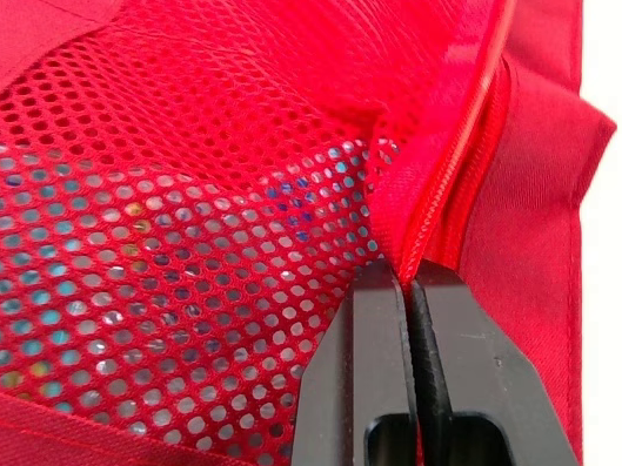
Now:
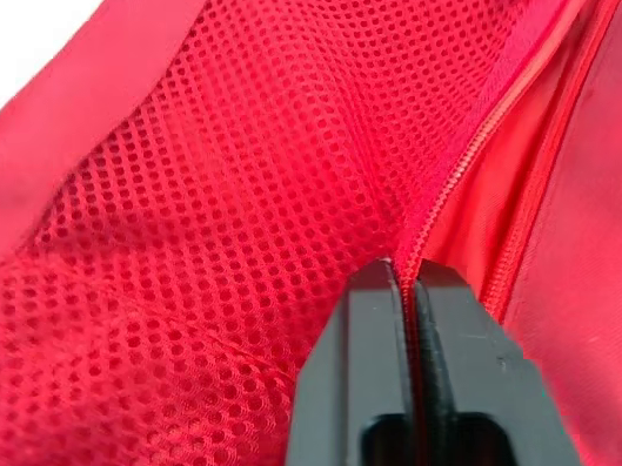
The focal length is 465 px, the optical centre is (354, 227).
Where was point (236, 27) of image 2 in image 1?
out of view
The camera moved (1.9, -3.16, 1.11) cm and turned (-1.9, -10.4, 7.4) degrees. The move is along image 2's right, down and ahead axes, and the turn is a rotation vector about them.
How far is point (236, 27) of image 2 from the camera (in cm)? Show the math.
Same point in image 1: out of view, so can't triangulate
Depth ≈ 13.1 cm
